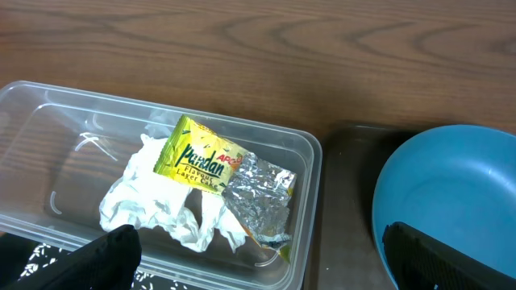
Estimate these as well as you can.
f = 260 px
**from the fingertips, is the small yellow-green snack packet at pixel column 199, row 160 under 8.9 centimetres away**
Nope.

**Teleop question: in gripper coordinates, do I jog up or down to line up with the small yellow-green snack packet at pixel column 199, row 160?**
Down.

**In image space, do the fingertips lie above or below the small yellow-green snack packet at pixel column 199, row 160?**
Below.

